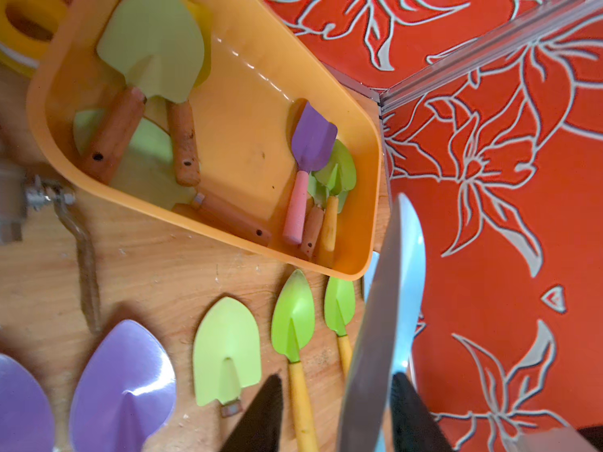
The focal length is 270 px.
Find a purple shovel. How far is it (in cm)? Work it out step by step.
Position in the image: (124, 401)
Edge pixels: (78, 382), (169, 418)
Apparent size = sqrt((169 - 78)**2 + (418 - 382)**2) = 98 px
Real size ~ 7.9 cm
Depth = focal length * real size / apparent size = 270 * 7.9 / 98 = 21.8 cm
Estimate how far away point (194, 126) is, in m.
0.276
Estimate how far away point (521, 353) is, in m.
0.513
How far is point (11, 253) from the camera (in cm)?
19.5
